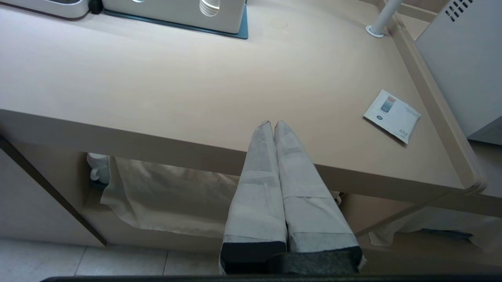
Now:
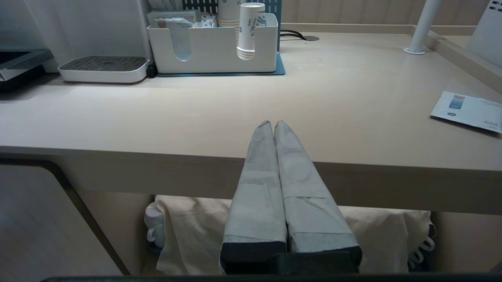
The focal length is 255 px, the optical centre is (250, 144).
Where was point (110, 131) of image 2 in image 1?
[49, 89]
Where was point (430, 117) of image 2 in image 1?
[362, 117]
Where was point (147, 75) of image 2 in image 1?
[90, 9]
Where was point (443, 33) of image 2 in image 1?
[406, 14]
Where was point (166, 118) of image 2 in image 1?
[115, 80]
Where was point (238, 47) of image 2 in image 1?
[202, 0]
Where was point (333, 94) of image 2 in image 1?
[289, 75]
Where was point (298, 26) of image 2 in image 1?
out of view
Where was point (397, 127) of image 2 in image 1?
[334, 125]
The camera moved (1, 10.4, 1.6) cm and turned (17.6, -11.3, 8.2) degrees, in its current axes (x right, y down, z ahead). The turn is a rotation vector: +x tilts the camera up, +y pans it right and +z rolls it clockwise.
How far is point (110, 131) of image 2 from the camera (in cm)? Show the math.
Same point in image 1: (49, 89)
Lens distortion: small
With the camera's turn undone = (49, 89) rotated by (-17.6, 11.3, -8.2) degrees = (121, 192)
Shift in y = 192 − 131 = 61 px
Pixels from centre = 192 − 144 = 48 px
Depth = (focal length × move down − pixels from centre × move ahead) ÷ shift = (255 × 10.4 − 48 × 1.6) ÷ 61 = (2652 − 76.8) ÷ 61 = 2575.2 ÷ 61 = 42.2 cm
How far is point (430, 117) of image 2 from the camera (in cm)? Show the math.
Same point in image 1: (362, 117)
Lens distortion: small
With the camera's turn undone = (362, 117) rotated by (-17.6, 11.3, -8.2) degrees = (430, 176)
Shift in y = 176 − 117 = 59 px
Pixels from centre = 176 − 144 = 32 px
Depth = (focal length × move down − pixels from centre × move ahead) ÷ shift = (255 × 10.4 − 32 × 1.6) ÷ 59 = (2652 − 51.2) ÷ 59 = 2600.8 ÷ 59 = 44.1 cm
